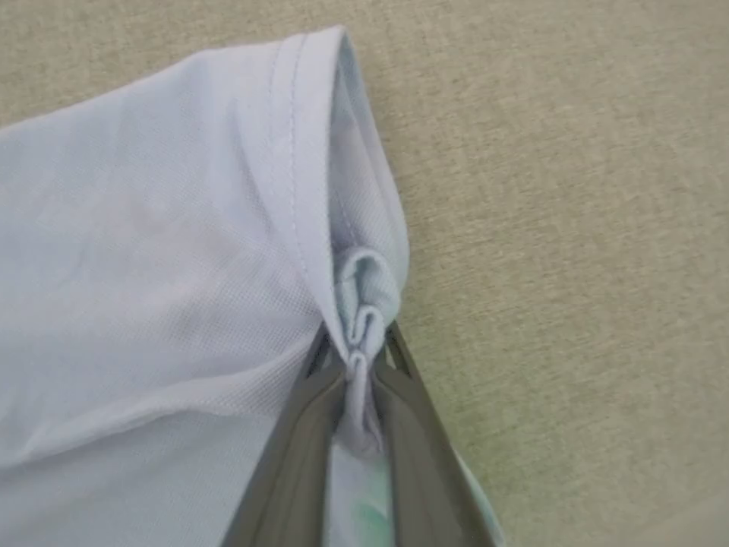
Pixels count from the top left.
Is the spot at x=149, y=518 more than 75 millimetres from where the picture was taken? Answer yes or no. Yes
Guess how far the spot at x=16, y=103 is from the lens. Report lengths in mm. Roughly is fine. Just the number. 122
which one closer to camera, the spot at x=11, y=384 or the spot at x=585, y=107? spot at x=11, y=384
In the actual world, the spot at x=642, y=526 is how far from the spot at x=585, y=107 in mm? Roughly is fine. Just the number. 143
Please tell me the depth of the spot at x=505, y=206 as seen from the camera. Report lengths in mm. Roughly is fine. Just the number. 124
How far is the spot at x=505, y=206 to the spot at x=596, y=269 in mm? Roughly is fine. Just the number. 37
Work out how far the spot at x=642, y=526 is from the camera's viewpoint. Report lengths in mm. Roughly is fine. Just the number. 120
